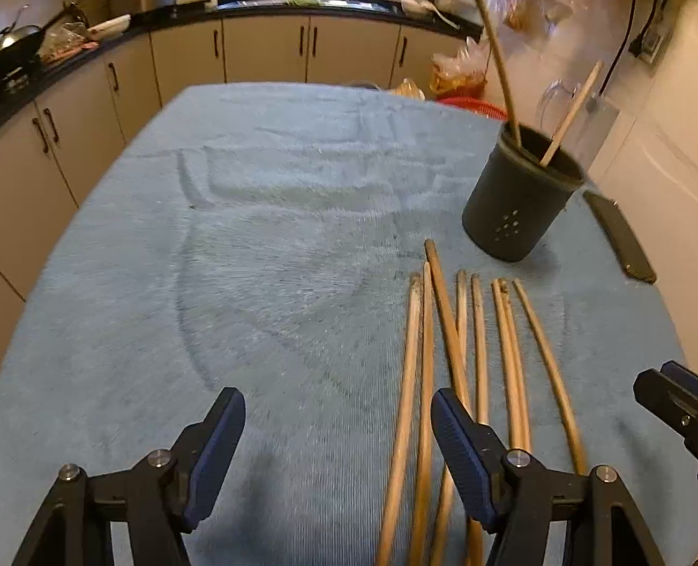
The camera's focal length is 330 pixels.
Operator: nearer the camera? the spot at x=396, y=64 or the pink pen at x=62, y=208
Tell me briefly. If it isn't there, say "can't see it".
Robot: can't see it
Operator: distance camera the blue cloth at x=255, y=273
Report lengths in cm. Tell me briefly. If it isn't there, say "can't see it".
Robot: The distance from the camera to the blue cloth at x=255, y=273 is 22.1 cm.
